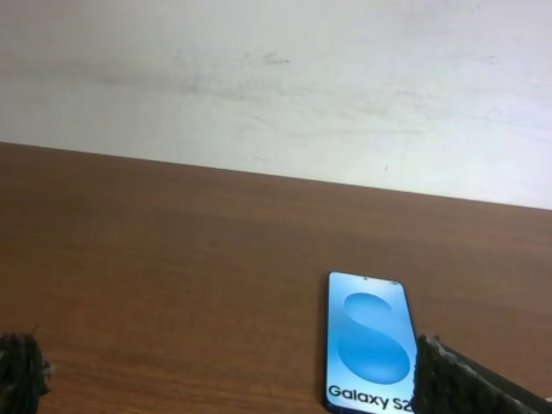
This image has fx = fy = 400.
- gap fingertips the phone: 0.27 m
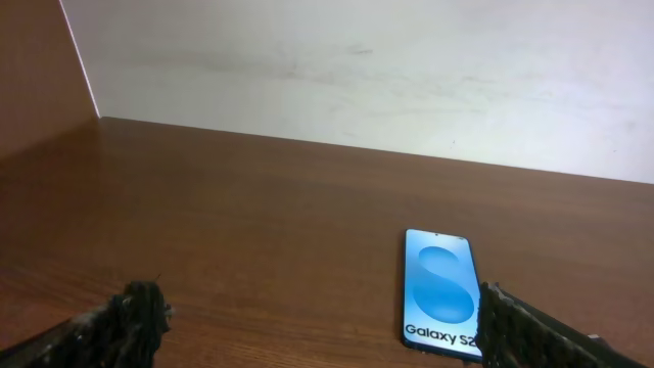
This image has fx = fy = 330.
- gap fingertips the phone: 0.27 m
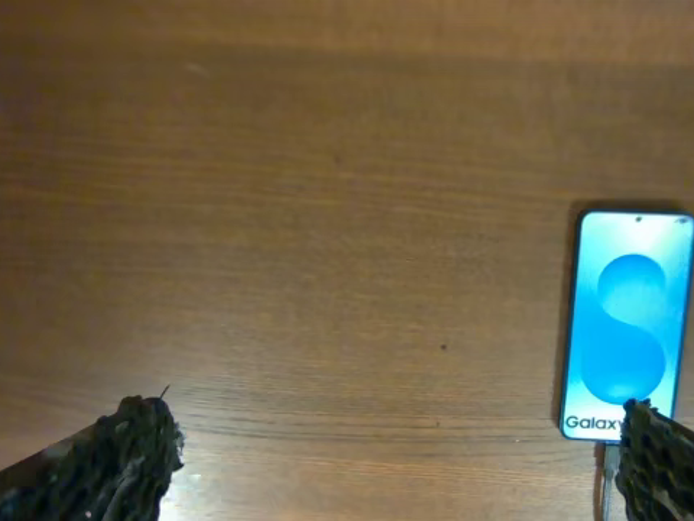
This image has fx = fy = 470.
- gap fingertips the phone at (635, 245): 0.26 m
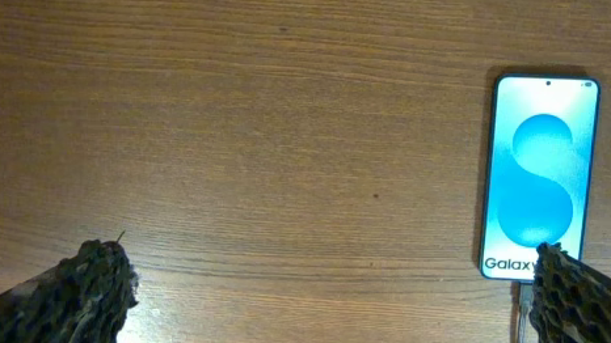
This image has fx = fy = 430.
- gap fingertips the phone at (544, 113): 0.27 m
